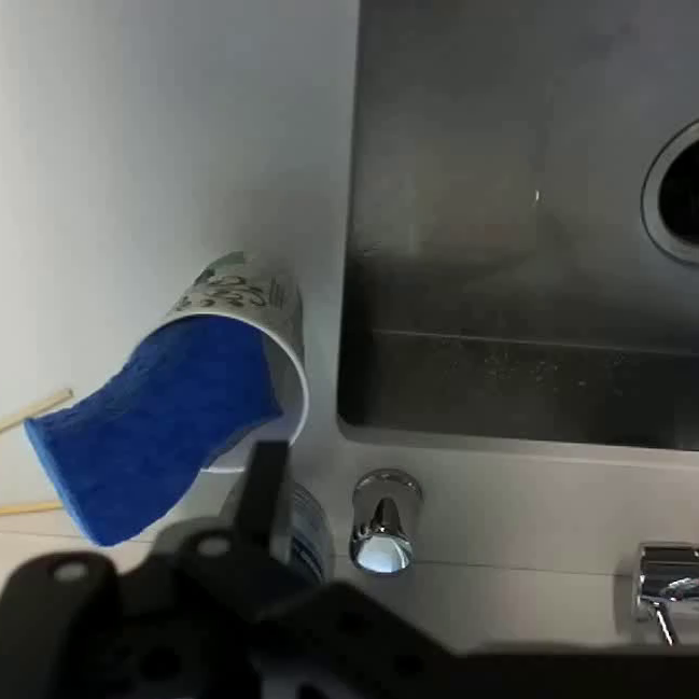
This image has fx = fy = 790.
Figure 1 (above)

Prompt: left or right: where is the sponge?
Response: left

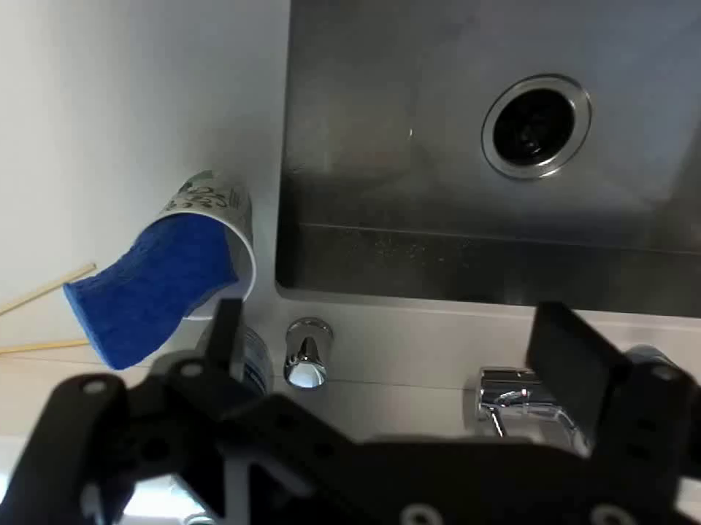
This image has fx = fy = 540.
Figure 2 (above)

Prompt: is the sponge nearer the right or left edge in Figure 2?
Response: left

